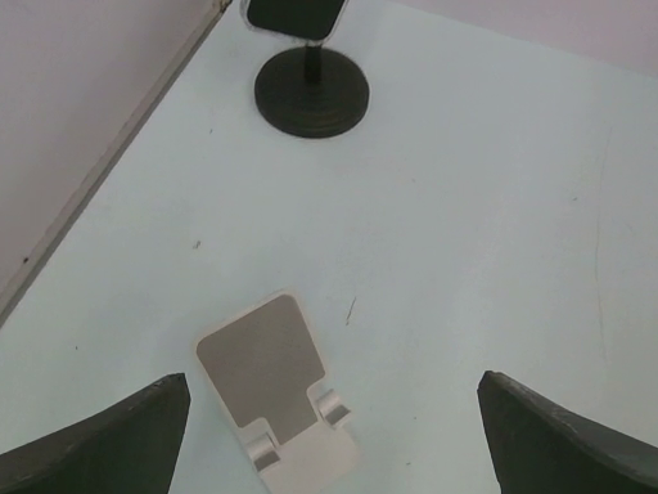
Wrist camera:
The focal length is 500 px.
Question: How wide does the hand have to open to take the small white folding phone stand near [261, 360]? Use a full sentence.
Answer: Side to side, the width of the small white folding phone stand near [261, 360] is about 56 mm.

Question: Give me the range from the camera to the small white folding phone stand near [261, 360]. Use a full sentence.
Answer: The depth of the small white folding phone stand near [261, 360] is 278 mm.

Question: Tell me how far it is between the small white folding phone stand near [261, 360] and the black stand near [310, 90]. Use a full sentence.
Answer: The black stand near [310, 90] lies at a distance from the small white folding phone stand near [261, 360] of about 316 mm.

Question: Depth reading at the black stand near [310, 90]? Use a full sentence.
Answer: The black stand near [310, 90] has a depth from the camera of 483 mm.

